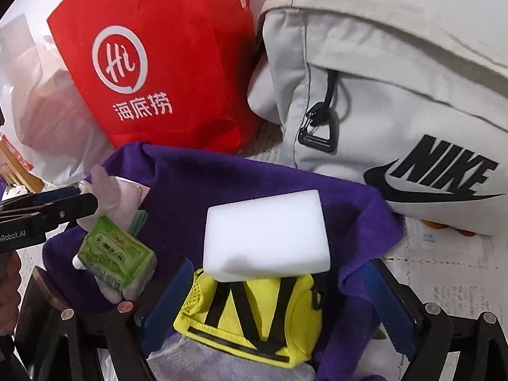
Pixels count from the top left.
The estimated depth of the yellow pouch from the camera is 0.146 m.
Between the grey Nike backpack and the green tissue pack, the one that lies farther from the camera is the green tissue pack.
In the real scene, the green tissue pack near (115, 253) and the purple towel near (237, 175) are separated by 0.142 m, point to point.
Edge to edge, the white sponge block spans 0.054 m.
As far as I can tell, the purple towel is 0.227 m from the camera.
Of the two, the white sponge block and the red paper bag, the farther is the red paper bag.
